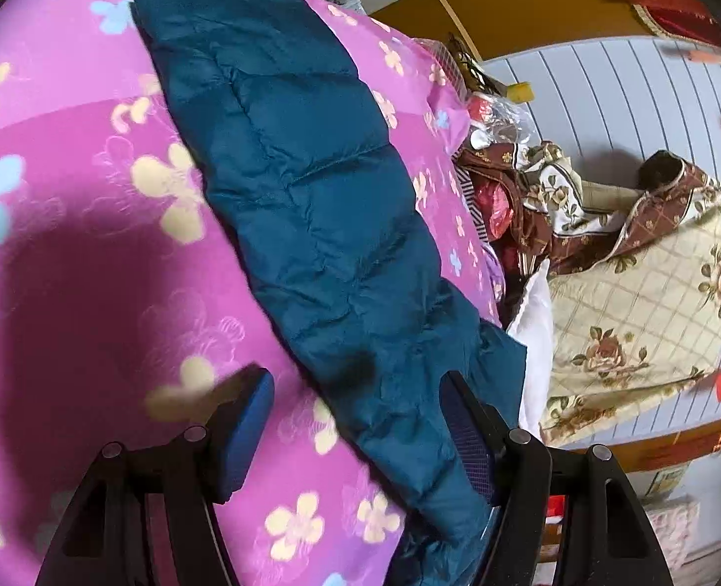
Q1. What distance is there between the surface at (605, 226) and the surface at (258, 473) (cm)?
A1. approximately 94.7 cm

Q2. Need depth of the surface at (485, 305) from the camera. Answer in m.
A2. approximately 0.515 m

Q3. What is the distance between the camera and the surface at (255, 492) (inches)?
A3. approximately 4.7 in

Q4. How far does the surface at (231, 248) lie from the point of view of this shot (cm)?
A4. approximately 13.7 cm

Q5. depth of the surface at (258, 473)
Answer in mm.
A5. approximately 125 mm

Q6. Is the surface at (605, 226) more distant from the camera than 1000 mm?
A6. no

